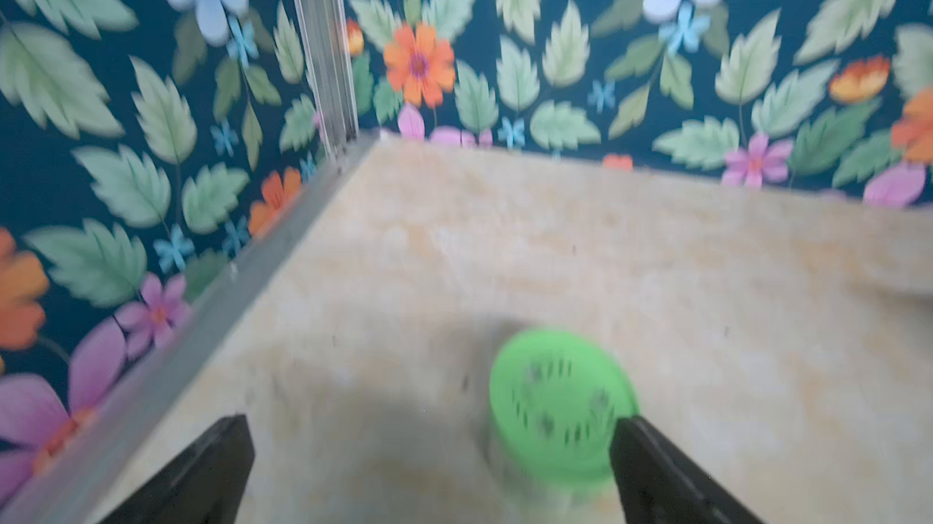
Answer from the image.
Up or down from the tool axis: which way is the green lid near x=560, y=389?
down
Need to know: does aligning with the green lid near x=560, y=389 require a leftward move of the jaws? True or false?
false
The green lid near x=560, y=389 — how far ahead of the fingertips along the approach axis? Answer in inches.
2.8
